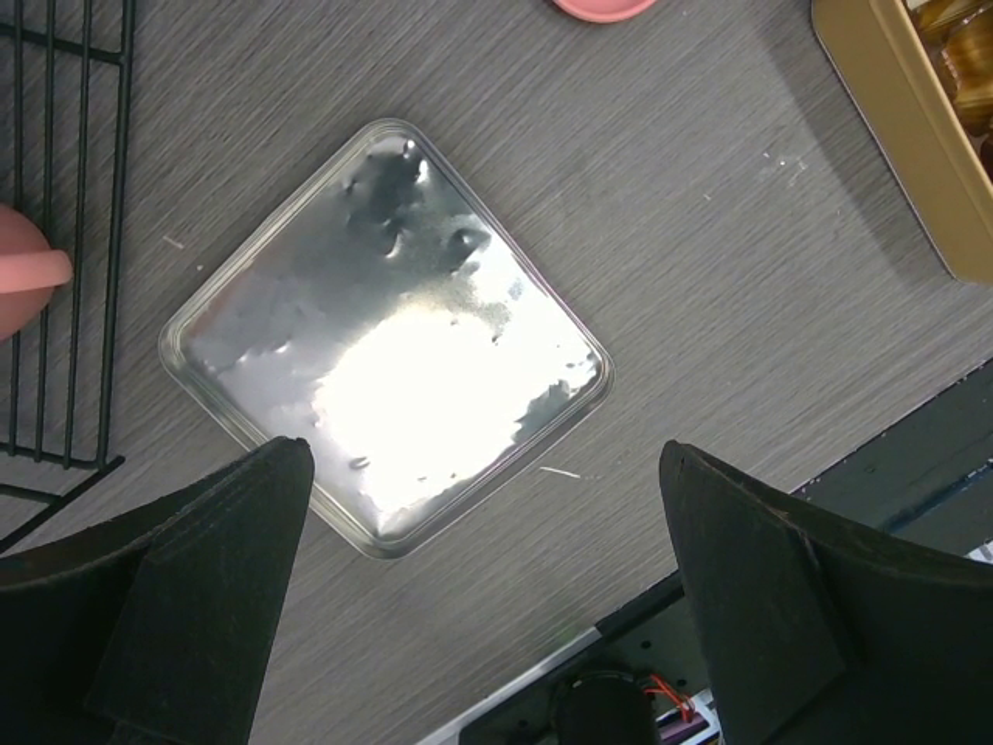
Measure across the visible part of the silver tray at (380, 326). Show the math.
Physical size ≈ 19.0 cm
Edge pixels: (266, 222), (506, 477)
Apparent size = √((506 − 266)² + (477 − 222)²) = 350 px
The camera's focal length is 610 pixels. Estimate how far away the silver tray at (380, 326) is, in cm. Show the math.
Depth = focal length × physical size ÷ apparent size = 610 × 19.0 ÷ 350 = 33.1 cm
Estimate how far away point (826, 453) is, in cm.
35.3
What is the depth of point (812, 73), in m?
0.292
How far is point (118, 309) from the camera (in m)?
0.323
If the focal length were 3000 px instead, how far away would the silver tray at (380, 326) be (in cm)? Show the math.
Depth = focal length × physical size ÷ apparent size = 3000 × 19.0 ÷ 350 = 162.9 cm
